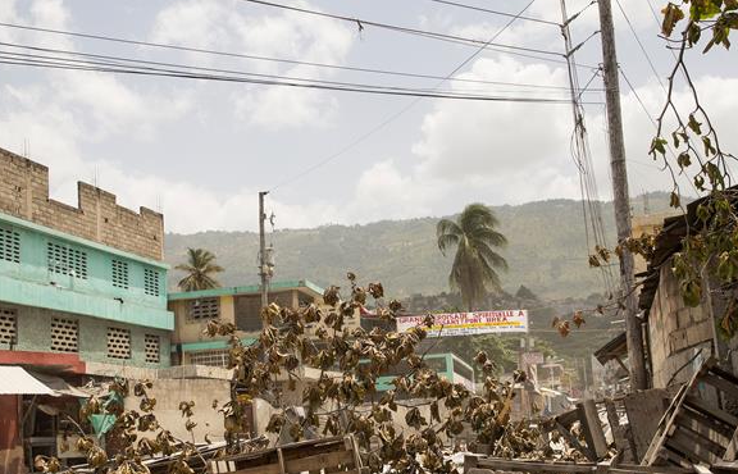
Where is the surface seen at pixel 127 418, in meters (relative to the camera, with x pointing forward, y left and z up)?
(10.46, 2.98, -2.24)

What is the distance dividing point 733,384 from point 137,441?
6882 millimetres

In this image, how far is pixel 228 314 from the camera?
153 ft

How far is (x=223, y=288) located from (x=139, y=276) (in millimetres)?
6779

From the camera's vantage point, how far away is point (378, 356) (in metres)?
10.1

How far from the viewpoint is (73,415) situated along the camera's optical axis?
26371mm

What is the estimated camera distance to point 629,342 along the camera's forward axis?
14269 mm

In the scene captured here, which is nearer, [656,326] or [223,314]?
[656,326]

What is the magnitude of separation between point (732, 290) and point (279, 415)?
5875 millimetres

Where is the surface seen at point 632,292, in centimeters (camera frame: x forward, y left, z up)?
(1349, -409, -87)

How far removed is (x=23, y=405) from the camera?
2474cm

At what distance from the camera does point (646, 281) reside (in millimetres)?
14826

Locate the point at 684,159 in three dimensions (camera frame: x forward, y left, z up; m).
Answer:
(7.96, -2.87, 0.70)

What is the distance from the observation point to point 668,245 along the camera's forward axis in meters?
12.9

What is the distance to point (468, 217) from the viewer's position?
197ft

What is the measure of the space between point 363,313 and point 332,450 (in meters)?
3.29

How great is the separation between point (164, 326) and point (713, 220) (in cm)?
3644

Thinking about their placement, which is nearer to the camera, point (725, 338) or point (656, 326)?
point (725, 338)

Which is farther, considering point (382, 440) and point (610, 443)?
point (610, 443)

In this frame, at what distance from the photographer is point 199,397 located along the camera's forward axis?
1190 inches

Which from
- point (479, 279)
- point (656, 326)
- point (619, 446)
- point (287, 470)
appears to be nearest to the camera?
point (287, 470)

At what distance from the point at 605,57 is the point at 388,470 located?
8517 mm

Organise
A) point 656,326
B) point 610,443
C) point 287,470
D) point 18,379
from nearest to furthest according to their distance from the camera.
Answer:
point 287,470
point 610,443
point 656,326
point 18,379
